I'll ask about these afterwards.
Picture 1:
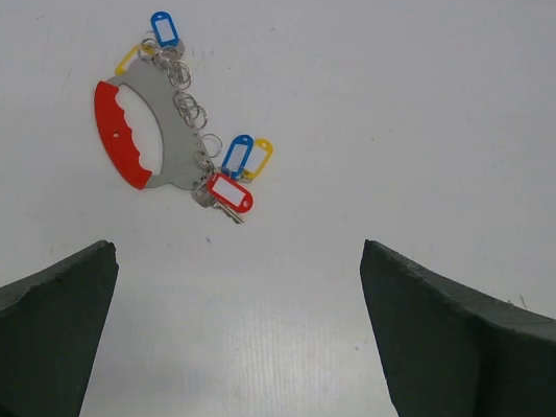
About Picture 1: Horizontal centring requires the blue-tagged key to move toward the right.
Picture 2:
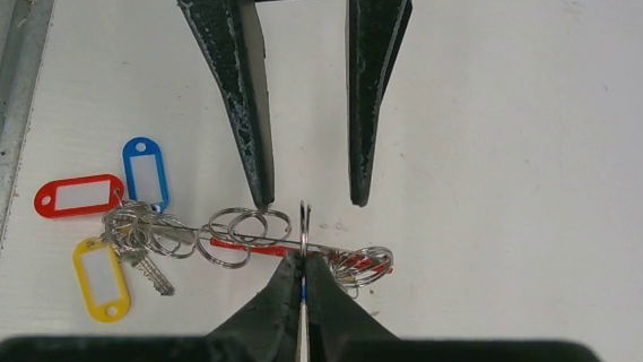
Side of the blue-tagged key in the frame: left.
